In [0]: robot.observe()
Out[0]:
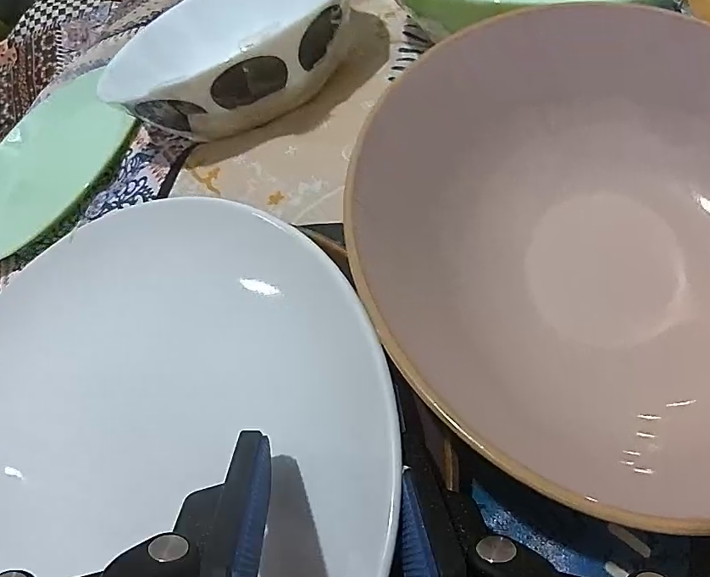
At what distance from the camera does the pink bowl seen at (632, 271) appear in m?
0.146 m

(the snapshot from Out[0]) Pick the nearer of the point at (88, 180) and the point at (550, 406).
the point at (550, 406)

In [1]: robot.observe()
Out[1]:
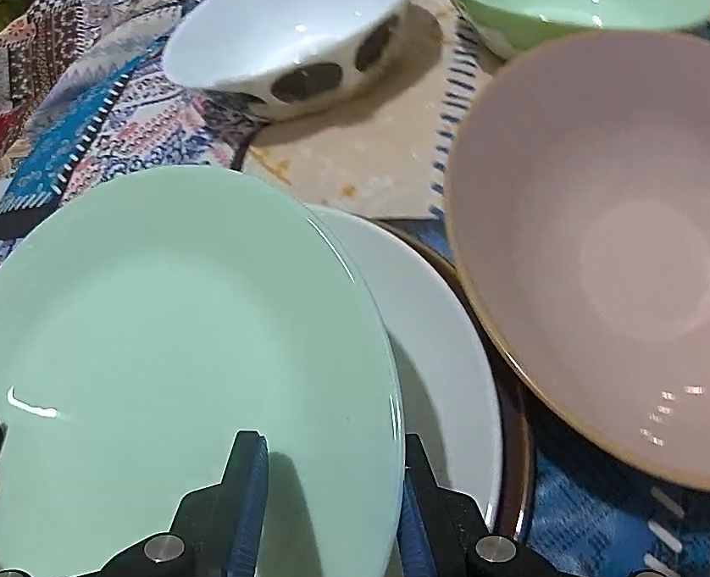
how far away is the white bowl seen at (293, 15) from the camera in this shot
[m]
0.293 m

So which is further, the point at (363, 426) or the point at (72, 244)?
the point at (72, 244)

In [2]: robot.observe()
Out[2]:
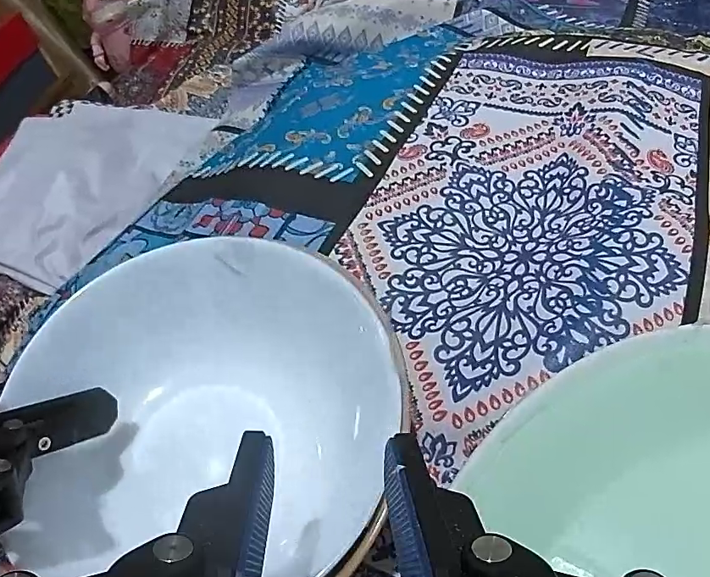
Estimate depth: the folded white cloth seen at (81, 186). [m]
0.608 m

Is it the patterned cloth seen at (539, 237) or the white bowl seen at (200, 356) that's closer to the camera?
the white bowl

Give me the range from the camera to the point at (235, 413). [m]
0.185 m

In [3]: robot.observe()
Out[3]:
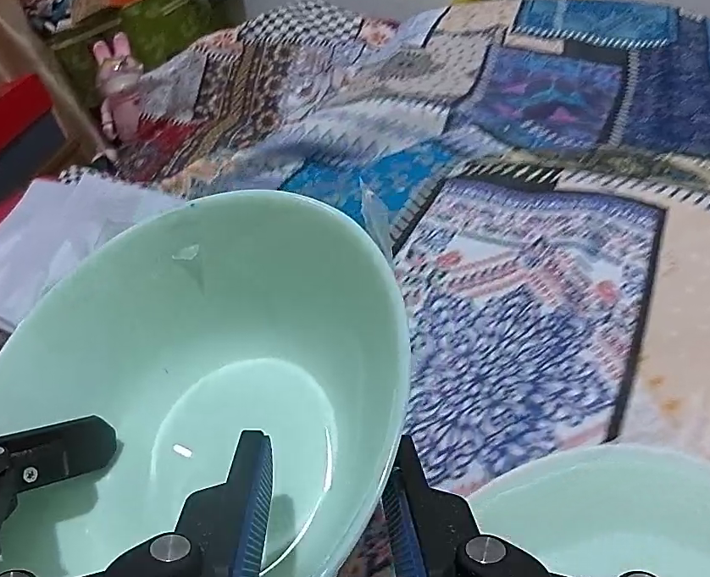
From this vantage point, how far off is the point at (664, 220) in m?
0.309 m

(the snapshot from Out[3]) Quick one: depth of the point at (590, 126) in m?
0.540 m

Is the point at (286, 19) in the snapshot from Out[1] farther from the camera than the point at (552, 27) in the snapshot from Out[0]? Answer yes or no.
yes

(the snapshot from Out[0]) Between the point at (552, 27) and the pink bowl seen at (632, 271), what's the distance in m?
0.082 m

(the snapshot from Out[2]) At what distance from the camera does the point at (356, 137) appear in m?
0.305 m

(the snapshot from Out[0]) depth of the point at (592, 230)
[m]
0.157 m

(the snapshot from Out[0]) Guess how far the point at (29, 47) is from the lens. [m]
0.798 m

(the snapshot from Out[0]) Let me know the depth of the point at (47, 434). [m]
0.153 m

